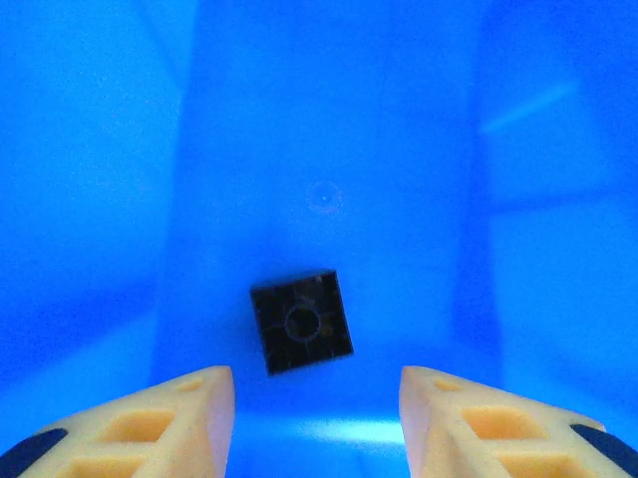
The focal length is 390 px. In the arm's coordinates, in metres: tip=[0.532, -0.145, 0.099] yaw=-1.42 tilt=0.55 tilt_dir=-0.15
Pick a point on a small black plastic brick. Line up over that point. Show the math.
Small black plastic brick: at (301, 320)
Spot straight below the gripper: (291, 347)
Error right in the image ≈ 0.004 m
Error up in the image ≈ 0.009 m
Image right, in the arm's axes = (cos(yaw), sin(yaw)) = (cos(-1.42), sin(-1.42)) = (0.150, -0.989)
Image up, in the arm's axes = (-sin(yaw), cos(yaw)) = (0.989, 0.150)
Move = error right × image right + error up × image up = 0.004 × (0.150, -0.989) + 0.009 × (0.989, 0.150) = (0.010, -0.003) m
New position = tip + move = (0.532, -0.145) + (0.010, -0.003) = (0.542, -0.148) m
Length of the move = √(0.010² + (-0.003)²) = 0.010 m
Lined up before moving (within 0.02 m)? 0.010 < 0.02, so yes
